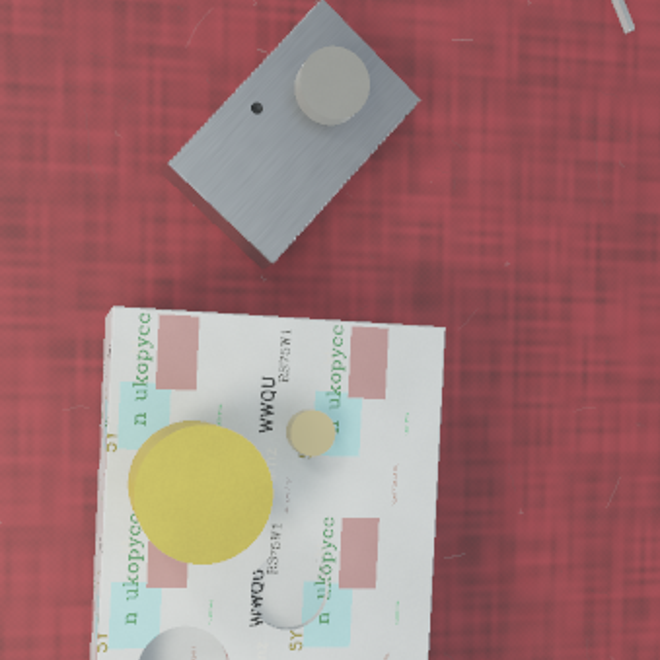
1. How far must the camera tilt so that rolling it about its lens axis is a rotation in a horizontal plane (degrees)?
15
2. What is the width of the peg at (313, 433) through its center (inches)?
0.6
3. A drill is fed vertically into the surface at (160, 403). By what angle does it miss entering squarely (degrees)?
0
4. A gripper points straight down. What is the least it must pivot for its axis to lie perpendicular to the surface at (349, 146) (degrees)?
0
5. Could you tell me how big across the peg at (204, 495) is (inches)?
1.5
